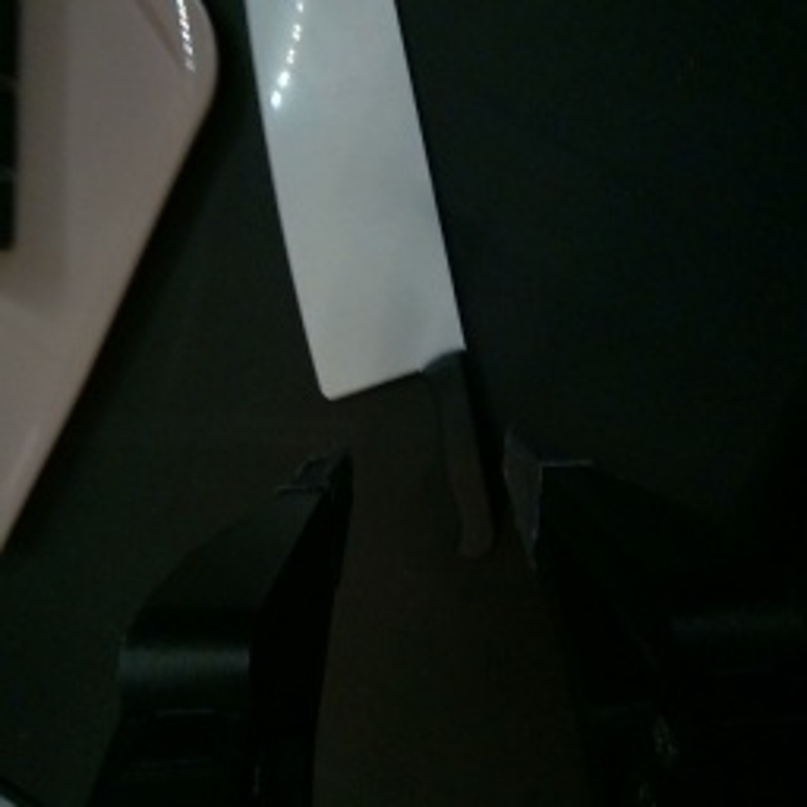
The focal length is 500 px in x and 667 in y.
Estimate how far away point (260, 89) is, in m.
0.15
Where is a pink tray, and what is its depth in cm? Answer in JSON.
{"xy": [80, 301], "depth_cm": 17.0}
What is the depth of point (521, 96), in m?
0.14
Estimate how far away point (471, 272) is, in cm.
14.8
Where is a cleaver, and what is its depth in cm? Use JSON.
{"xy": [354, 190], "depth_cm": 14.5}
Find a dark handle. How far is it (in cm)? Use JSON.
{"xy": [464, 474], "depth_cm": 15.5}
